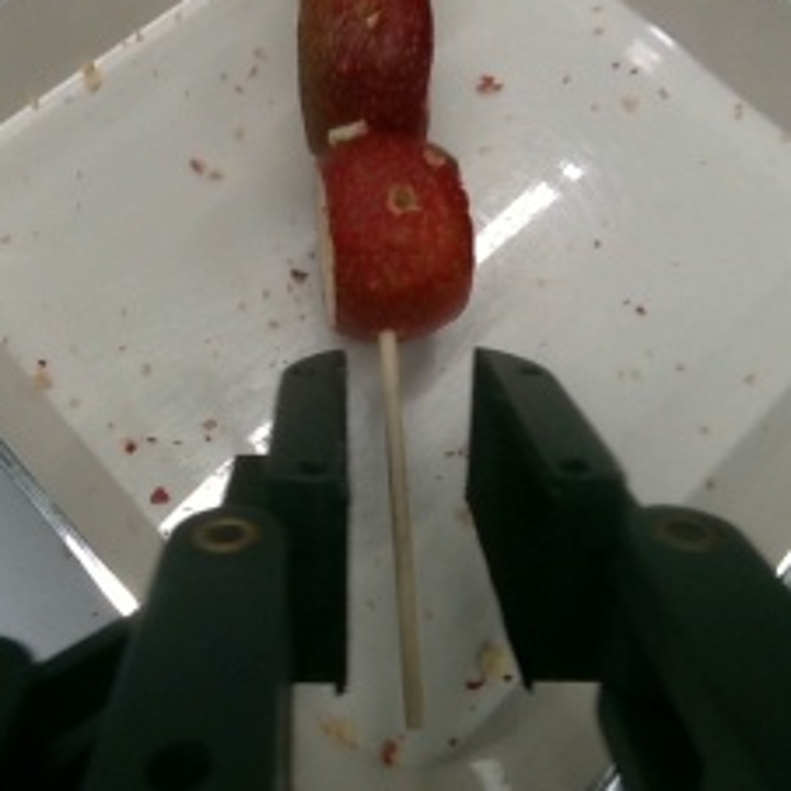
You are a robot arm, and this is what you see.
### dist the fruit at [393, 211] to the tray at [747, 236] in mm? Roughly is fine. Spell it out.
eighty-two millimetres

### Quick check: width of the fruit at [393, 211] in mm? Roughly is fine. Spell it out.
eighteen millimetres

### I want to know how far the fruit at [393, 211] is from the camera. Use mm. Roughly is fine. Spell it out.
ninety-one millimetres

